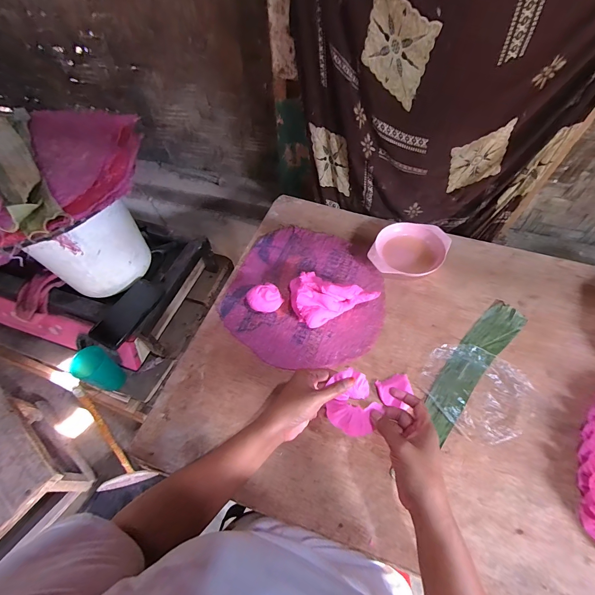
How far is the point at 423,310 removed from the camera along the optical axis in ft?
2.07

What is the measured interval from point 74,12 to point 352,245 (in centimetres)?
87.6

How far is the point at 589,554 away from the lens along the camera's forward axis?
1.378ft

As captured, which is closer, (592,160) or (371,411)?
(371,411)

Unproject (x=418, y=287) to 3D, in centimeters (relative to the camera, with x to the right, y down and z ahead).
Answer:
(25.6, -2.1, 65.5)

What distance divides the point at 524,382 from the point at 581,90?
0.47m

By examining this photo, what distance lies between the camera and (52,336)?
2.657ft

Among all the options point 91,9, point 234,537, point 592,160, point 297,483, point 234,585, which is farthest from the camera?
point 91,9

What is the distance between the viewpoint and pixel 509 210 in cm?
65.6

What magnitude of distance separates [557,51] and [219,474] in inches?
29.30

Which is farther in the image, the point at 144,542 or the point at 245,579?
the point at 144,542

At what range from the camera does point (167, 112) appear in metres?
0.88

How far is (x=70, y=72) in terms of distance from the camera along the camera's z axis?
0.93 meters

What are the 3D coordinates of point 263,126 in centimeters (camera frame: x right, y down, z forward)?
(-9.5, -47.5, 86.2)

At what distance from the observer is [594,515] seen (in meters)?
0.44

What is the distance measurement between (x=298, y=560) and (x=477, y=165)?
0.70 metres

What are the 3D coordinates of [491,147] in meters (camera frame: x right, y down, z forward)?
(0.363, -0.281, 0.582)

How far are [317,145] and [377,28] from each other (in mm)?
220

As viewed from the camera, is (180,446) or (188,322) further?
(188,322)

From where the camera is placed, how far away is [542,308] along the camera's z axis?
2.053 feet

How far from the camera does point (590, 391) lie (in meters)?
0.53

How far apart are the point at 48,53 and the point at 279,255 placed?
92.9cm

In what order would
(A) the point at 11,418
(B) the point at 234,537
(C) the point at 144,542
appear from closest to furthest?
1. (B) the point at 234,537
2. (C) the point at 144,542
3. (A) the point at 11,418
